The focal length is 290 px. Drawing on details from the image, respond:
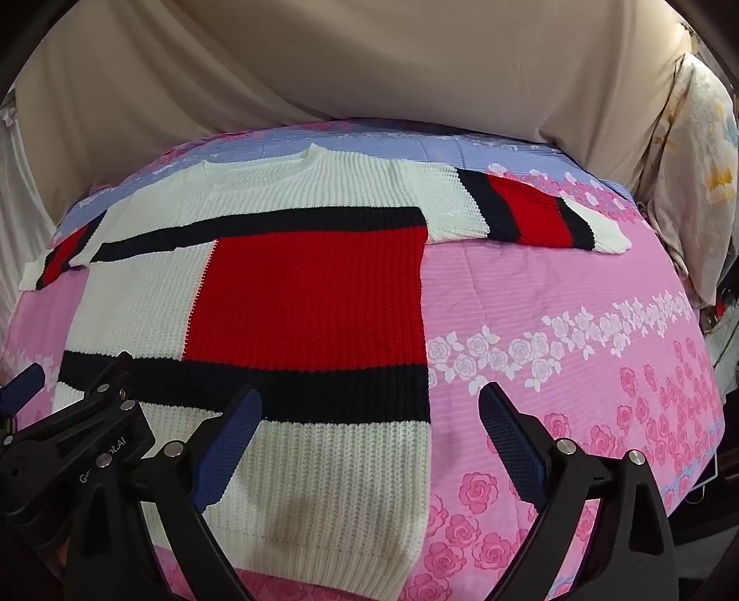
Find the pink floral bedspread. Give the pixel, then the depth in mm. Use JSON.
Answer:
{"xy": [578, 333], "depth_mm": 249}

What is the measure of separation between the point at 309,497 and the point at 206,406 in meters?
0.099

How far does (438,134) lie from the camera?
1.553ft

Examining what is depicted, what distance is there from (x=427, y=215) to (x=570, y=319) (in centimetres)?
20.0

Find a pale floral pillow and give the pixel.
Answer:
(693, 153)

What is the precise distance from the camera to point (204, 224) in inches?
11.21

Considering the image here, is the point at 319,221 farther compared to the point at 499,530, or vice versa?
the point at 319,221

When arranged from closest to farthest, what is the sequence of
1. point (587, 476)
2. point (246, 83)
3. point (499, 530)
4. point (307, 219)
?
point (587, 476) → point (499, 530) → point (307, 219) → point (246, 83)

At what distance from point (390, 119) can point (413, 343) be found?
512 mm

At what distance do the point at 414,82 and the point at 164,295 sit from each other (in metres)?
0.492

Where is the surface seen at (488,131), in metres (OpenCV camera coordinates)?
(0.239, -0.363, 0.463)

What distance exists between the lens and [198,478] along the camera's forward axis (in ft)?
0.201

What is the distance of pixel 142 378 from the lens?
0.181 m

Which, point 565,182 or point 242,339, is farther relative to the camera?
point 565,182

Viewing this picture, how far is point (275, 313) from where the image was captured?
8.80 inches

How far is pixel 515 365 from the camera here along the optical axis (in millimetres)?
231

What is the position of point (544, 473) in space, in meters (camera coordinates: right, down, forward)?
(0.052, 0.049, 0.063)

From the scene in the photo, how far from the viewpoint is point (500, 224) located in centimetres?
30.7

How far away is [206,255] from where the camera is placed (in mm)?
257
